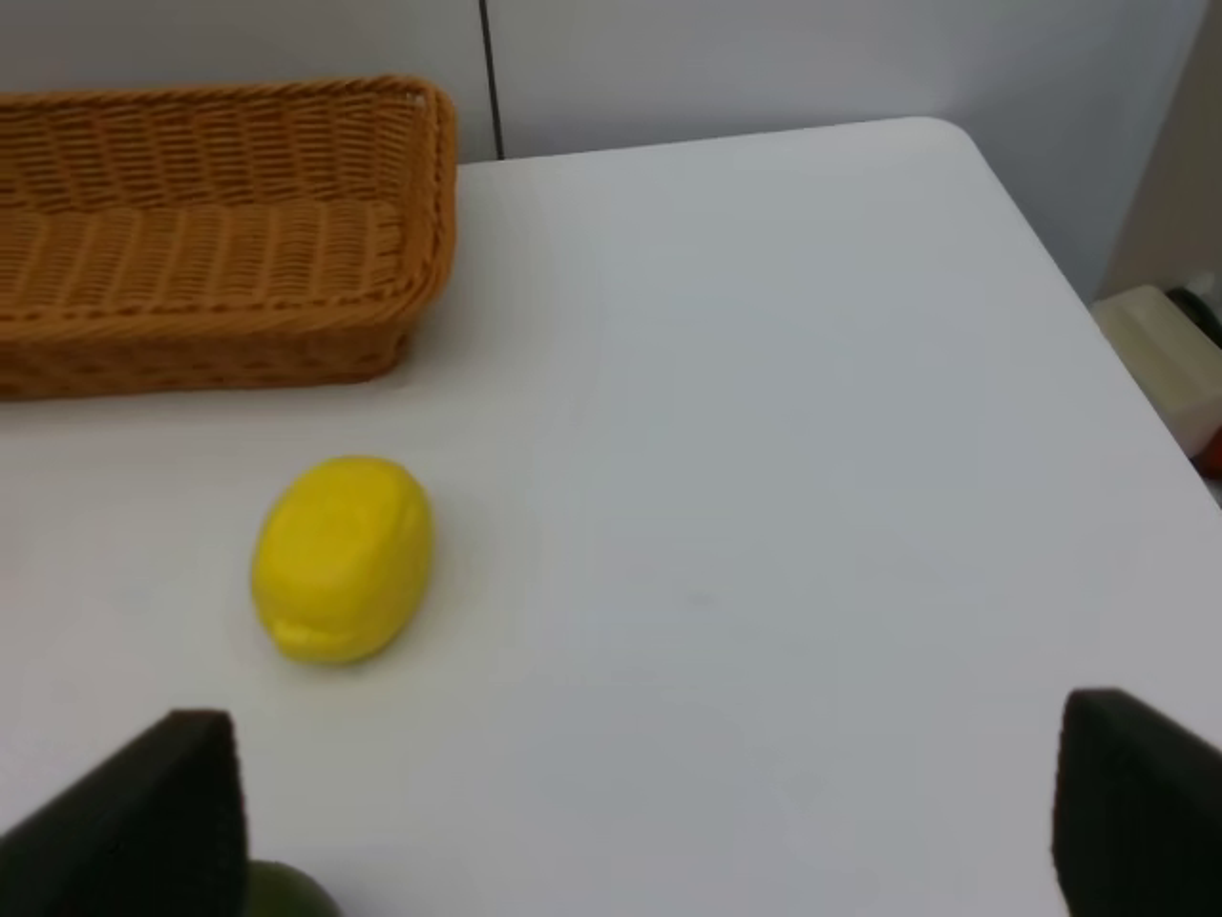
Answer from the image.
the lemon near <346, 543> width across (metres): 0.065
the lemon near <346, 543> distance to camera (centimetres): 40.9
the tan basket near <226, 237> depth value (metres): 0.625
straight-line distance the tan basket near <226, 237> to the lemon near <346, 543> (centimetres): 28.6
